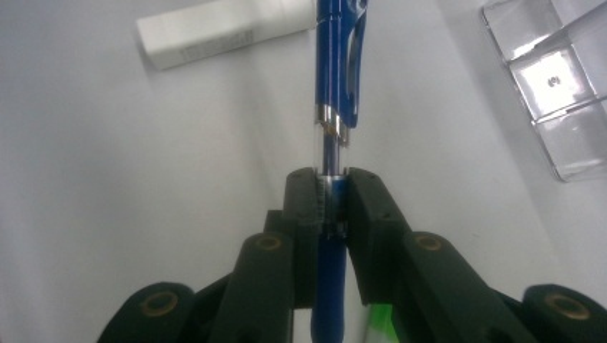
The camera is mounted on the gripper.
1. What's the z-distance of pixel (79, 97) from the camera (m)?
Roughly 0.157 meters.
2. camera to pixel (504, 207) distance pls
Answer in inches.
Maybe 7.4 inches.
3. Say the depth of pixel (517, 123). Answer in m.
Depth: 0.197 meters.
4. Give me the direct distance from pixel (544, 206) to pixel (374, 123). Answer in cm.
The distance is about 12.0 centimeters.
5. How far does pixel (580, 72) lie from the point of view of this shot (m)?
Roughly 0.209 meters from the viewpoint.
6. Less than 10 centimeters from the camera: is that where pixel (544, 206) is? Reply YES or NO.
NO
